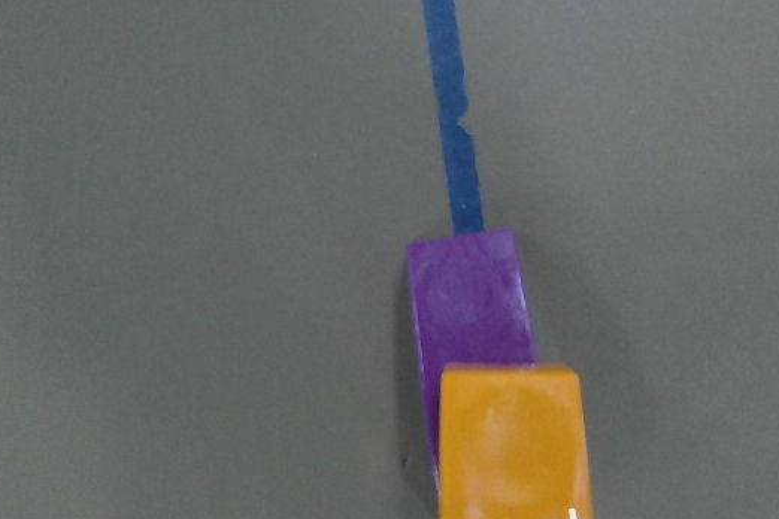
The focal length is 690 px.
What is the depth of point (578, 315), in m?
0.211
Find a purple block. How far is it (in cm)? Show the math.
Location: (470, 310)
Opposite edges: (420, 354), (532, 338)
Size in the image = sqrt((532 - 420)^2 + (354 - 338)^2) = 113 px
Actual size: about 3.1 cm
Depth = focal length * actual size / size in the image = 690 * 3.1 / 113 = 18.9 cm
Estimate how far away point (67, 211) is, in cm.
21.3
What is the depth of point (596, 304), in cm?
21.1
